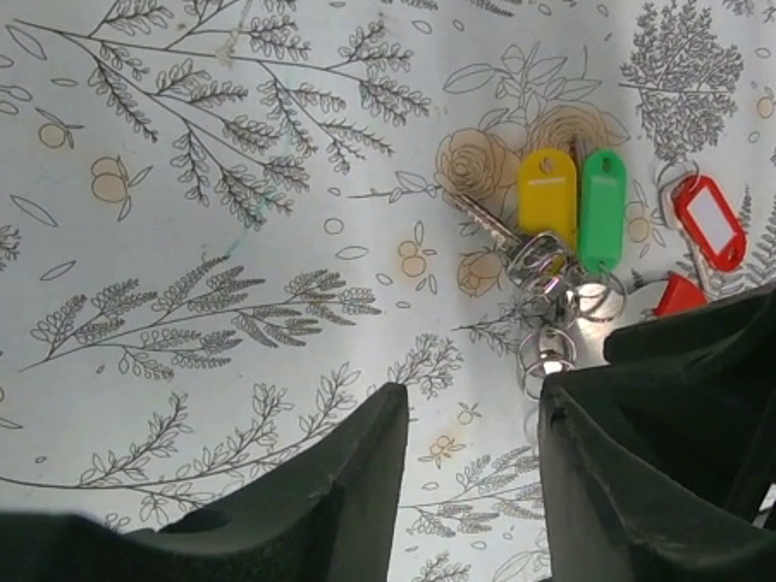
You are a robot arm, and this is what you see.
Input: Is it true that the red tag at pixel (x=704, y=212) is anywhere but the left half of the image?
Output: yes
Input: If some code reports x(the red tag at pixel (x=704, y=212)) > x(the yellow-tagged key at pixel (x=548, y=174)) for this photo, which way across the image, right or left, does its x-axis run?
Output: right
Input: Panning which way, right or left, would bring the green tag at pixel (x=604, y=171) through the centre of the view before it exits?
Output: right
